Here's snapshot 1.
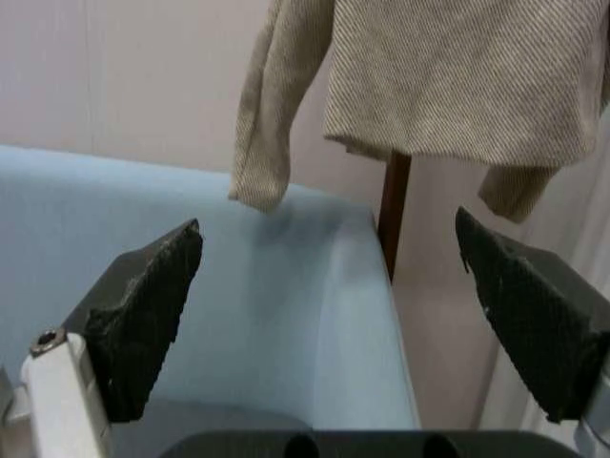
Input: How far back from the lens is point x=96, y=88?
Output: Roughly 72.3cm from the viewpoint.
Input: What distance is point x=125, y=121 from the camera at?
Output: Its depth is about 74.2cm.
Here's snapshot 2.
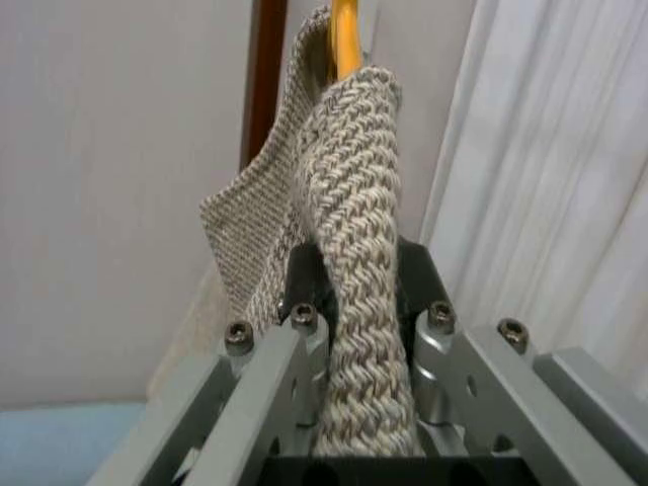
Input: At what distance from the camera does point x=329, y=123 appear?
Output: 12.6cm from the camera.
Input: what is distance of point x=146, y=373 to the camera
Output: The camera is 66.9cm from point x=146, y=373.
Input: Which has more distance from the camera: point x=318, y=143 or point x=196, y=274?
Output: Point x=196, y=274 is more distant.
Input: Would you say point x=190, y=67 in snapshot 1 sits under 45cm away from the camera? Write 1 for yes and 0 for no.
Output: 0
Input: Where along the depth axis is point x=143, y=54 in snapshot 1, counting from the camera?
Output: It's 71.0cm away.
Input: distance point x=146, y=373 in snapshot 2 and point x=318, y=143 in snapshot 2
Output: Roughly 68.6cm.
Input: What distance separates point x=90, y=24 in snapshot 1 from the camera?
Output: The depth is 69.7cm.
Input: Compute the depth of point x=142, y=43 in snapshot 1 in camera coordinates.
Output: Around 70.6cm.
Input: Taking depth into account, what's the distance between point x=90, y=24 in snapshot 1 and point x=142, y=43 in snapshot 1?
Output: I'd say 11.9cm.
